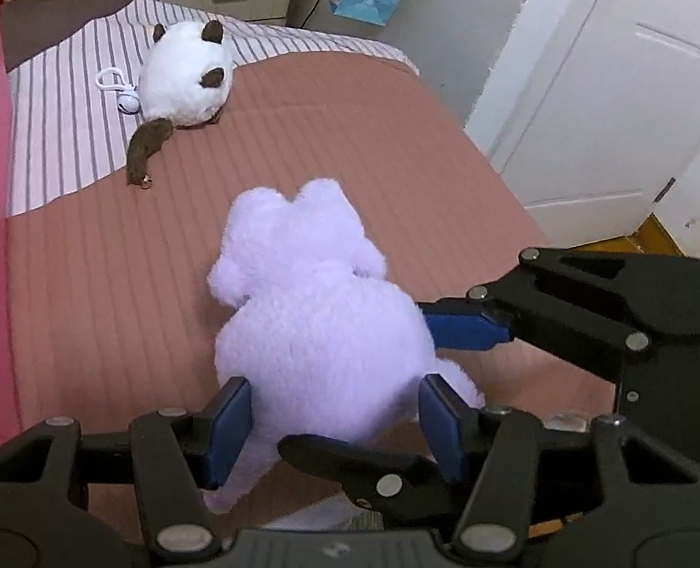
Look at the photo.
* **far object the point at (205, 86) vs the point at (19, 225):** The point at (205, 86)
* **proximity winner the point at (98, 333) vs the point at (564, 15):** The point at (98, 333)
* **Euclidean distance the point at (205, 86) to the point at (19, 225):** 6.4 inches
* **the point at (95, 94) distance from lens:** 14.3 inches
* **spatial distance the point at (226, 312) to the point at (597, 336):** 8.0 inches
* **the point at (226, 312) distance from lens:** 11.4 inches
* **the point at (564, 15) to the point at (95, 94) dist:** 26.6 inches
